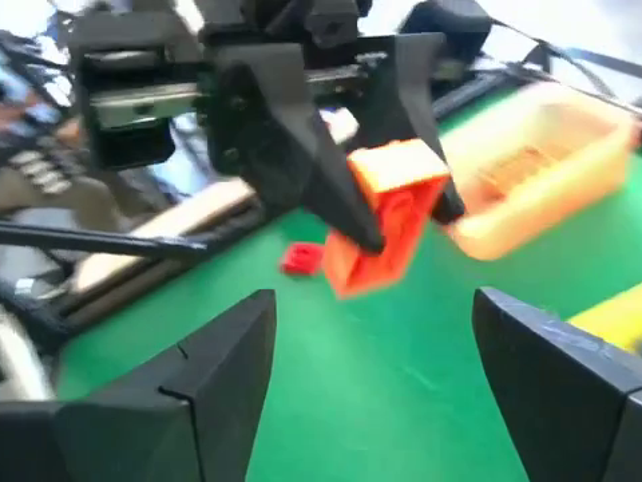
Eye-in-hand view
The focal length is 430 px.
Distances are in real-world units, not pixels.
Query: Tell me the distance between point (337,208) and point (274,130).
Result: 35 mm
Query: What distance separates point (20,234) from point (474,157)?
Result: 539 mm
Query: Point (20,234) further away than point (274,130)? True or false?
Result: true
Query: How far from the camera would you say point (474,157) is?
Result: 477 mm
Query: How far is point (39,184) from me, looking through this camera?
Result: 1612 mm
Query: What depth would a depth sensor at the camera report for point (337,208)?
Result: 149 mm
Query: how far between point (39,184) and point (599,418)
Result: 1888 mm
